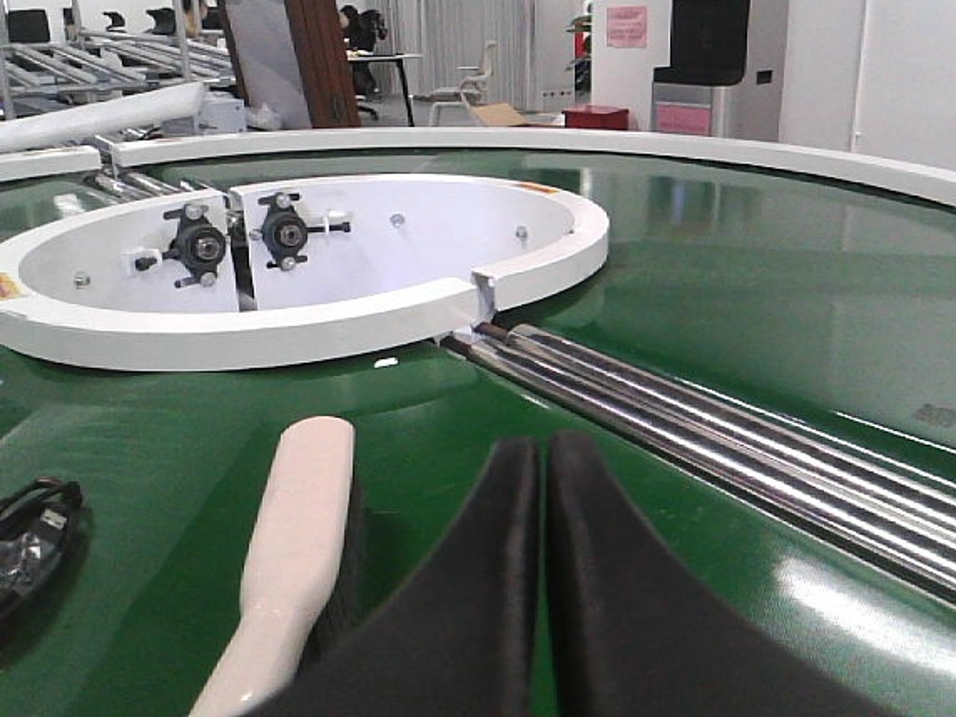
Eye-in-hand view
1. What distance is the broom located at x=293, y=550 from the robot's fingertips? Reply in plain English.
The broom located at x=293, y=550 lies roughly 24cm from the fingertips.
